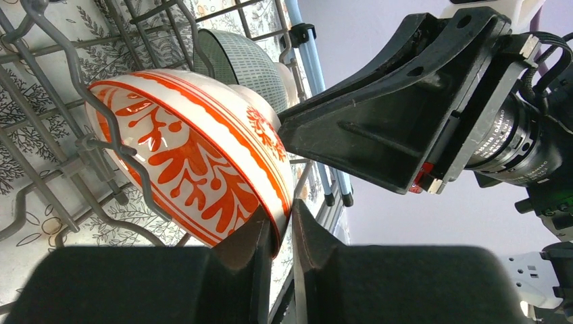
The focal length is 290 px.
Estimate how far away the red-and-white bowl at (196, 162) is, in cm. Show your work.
Physical size ≈ 7.9 cm
Opposite edges: (152, 187), (276, 115)
Size in the image = √((276 − 152)² + (187 − 115)²) = 143 px
Distance from the camera = focal length × physical size ÷ size in the image = 290 × 7.9 ÷ 143 = 16.0 cm
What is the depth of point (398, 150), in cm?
16.5
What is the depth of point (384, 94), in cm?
14.9
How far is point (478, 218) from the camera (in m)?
0.74
